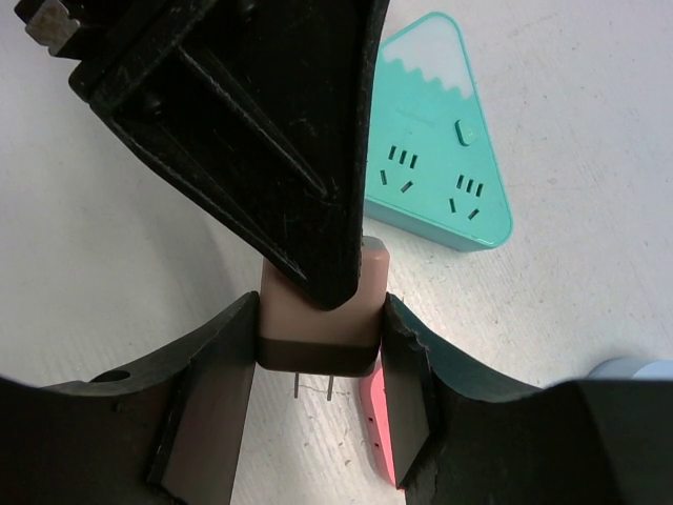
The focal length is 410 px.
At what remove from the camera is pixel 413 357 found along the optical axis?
0.09 meters

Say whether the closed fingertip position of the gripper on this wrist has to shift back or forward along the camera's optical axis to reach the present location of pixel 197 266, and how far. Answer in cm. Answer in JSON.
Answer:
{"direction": "forward", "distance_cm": 5.7}

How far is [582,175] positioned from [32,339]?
1.157 ft

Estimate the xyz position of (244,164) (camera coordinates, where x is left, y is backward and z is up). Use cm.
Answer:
(2.3, -10.4, 2.4)

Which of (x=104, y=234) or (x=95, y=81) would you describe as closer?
(x=95, y=81)

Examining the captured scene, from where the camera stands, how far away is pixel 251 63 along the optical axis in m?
0.10

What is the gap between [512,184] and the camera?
280 millimetres

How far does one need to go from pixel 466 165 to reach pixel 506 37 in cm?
15.7

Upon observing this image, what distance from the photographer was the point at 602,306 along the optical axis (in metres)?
0.28

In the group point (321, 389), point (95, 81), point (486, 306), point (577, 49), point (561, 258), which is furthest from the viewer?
point (577, 49)

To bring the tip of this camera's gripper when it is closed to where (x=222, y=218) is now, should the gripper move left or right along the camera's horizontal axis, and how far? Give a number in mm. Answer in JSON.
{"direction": "left", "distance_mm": 23}

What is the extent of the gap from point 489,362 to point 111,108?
23.0 cm

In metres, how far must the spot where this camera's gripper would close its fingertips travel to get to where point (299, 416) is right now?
0.08

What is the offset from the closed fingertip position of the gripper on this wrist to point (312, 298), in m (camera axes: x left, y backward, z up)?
(0.001, 0.026, 0.005)

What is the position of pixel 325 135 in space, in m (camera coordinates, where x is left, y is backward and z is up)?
(0.003, -0.102, 0.030)

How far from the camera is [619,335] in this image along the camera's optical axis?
280 mm

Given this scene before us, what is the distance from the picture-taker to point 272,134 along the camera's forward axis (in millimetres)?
100

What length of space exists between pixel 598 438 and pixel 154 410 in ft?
0.19

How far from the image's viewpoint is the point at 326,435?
20.7 cm

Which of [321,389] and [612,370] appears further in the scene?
[612,370]

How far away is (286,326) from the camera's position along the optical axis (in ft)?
0.43

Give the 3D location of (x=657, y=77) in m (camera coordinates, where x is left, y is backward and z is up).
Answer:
(-0.281, -0.357, 0.159)

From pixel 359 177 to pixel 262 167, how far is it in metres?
0.03

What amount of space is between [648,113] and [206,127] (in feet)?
1.28

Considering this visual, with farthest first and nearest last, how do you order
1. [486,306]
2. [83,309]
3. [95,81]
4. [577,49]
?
[577,49]
[486,306]
[83,309]
[95,81]

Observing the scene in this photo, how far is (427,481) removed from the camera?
0.07 metres

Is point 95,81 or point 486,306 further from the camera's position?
point 486,306
